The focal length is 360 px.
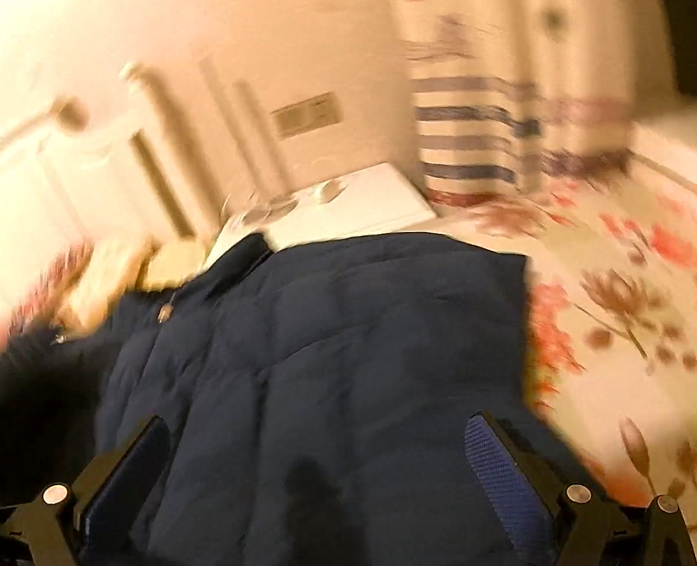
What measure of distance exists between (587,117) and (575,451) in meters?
0.307

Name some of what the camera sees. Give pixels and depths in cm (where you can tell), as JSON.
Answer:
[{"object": "jacket", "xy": [346, 377], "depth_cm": 17.3}, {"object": "bed", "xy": [668, 341]}, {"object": "wall switch plate", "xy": [308, 114], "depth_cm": 93.3}, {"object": "white nightstand", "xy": [352, 212], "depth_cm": 79.5}, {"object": "striped curtain", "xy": [480, 125], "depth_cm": 64.6}, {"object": "headboard", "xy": [23, 177]}]

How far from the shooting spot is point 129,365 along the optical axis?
0.232m

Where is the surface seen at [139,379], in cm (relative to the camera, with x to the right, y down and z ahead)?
(-14.8, 6.6, 21.6)

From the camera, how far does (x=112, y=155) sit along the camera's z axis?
0.850 m

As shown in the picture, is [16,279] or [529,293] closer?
[529,293]

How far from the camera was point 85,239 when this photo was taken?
981 mm

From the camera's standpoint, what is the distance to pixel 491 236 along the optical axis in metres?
0.304

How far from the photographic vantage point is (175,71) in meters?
0.793

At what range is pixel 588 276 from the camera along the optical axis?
0.748 ft

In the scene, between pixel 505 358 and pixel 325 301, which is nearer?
pixel 505 358

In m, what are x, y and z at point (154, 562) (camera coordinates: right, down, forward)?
(-0.090, 0.131, 0.112)

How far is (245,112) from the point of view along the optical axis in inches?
35.51

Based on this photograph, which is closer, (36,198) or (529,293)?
(529,293)

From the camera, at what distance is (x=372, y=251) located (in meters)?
0.282

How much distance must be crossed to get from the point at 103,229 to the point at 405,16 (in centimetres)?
106.9

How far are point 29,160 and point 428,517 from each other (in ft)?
4.464

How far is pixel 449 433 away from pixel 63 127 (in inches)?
48.27
